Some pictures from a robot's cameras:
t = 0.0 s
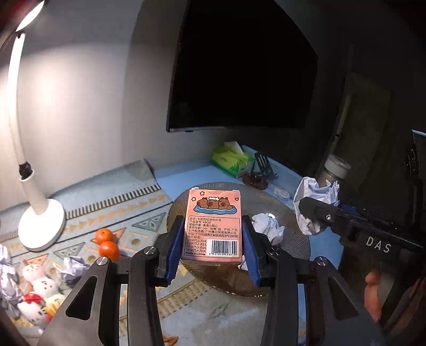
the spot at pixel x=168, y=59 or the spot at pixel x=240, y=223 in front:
spot at pixel x=240, y=223
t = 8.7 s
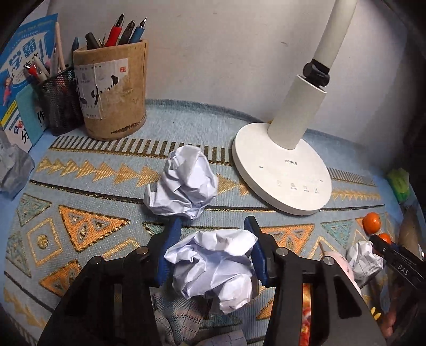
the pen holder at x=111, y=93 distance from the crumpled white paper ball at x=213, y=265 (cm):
18
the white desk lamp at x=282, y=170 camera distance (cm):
19
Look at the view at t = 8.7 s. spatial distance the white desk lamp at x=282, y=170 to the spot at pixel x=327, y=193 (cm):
8
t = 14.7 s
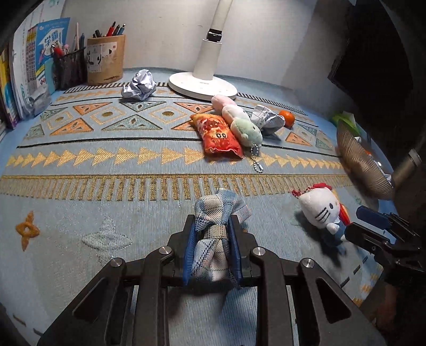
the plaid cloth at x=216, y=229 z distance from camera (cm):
11
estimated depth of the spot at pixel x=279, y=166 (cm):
22
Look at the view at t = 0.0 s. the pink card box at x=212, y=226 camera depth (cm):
11
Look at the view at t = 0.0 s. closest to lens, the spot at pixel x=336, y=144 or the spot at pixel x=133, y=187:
spot at pixel x=133, y=187
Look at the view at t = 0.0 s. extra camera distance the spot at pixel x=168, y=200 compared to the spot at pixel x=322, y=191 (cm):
24
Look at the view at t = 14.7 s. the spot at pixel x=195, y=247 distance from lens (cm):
10
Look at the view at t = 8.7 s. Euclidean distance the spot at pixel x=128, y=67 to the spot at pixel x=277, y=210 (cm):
23
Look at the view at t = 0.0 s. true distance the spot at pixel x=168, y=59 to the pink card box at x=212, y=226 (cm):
44
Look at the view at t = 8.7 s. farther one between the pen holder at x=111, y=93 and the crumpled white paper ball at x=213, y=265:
pen holder
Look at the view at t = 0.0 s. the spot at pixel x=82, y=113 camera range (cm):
28
